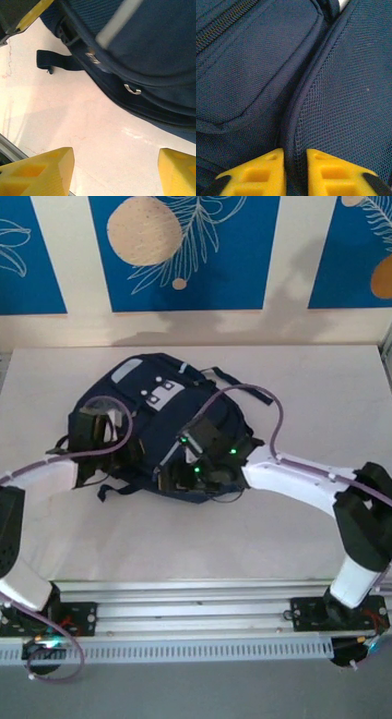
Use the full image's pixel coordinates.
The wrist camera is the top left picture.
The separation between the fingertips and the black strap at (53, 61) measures 18.0 cm.
